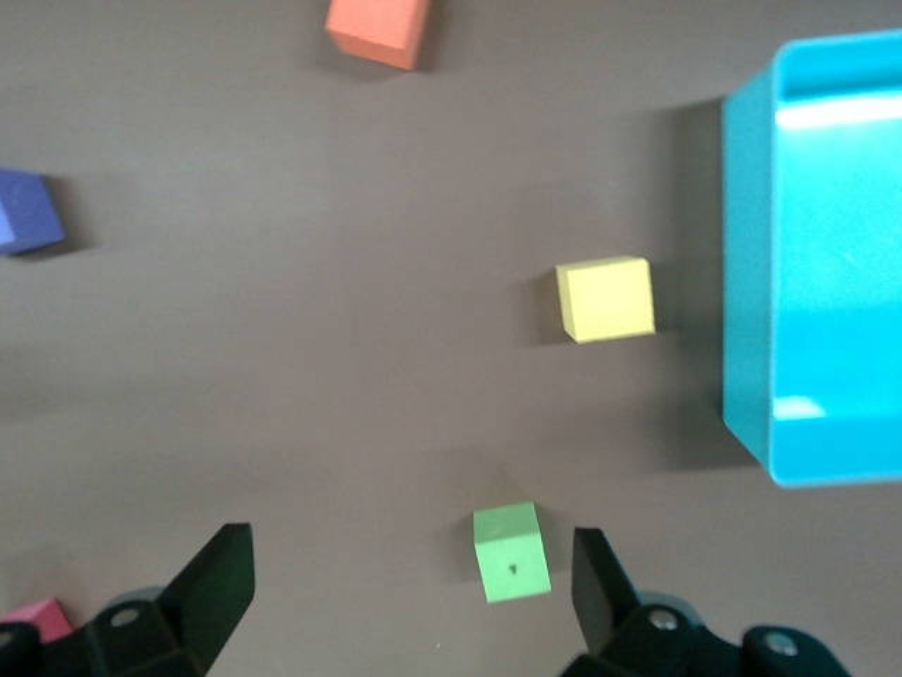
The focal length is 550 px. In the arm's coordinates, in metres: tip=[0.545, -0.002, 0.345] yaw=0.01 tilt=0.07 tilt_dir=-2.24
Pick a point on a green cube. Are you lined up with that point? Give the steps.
Green cube: pixel (510, 552)
Spot straight below the gripper: (454, 341)
Gap right in the picture ≈ 0.051 m
Gap up in the picture ≈ -0.183 m
Picture right, in the arm's axes = (cos(yaw), sin(yaw)) = (cos(0.01), sin(0.01)) = (1.000, 0.010)
Picture up, in the arm's axes = (-sin(yaw), cos(yaw)) = (-0.010, 1.000)
Move = gap right * picture right + gap up * picture up = 0.051 * (1.000, 0.010) + (-0.183) * (-0.010, 1.000) = (0.053, -0.182) m
Target = tip + move = (0.545, -0.002) + (0.053, -0.182) = (0.598, -0.184) m
Length of the move = sqrt(0.053^2 + (-0.182)^2) = 0.190 m
Lined up (within 0.02 m)? 0.190 >= 0.02, so no
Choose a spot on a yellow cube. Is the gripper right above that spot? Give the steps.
Yellow cube: pixel (606, 296)
Spot straight below the gripper: (454, 341)
Gap right in the picture ≈ 0.124 m
Gap up in the picture ≈ 0.048 m
Picture right, in the arm's axes = (cos(yaw), sin(yaw)) = (cos(0.01), sin(0.01)) = (1.000, 0.010)
Picture up, in the arm's axes = (-sin(yaw), cos(yaw)) = (-0.010, 1.000)
Move = gap right * picture right + gap up * picture up = 0.124 * (1.000, 0.010) + 0.048 * (-0.010, 1.000) = (0.124, 0.049) m
Target = tip + move = (0.545, -0.002) + (0.124, 0.049) = (0.669, 0.047) m
Length of the move = sqrt(0.124^2 + 0.049^2) = 0.133 m
Lined up (within 0.02 m)? 0.133 >= 0.02, so no
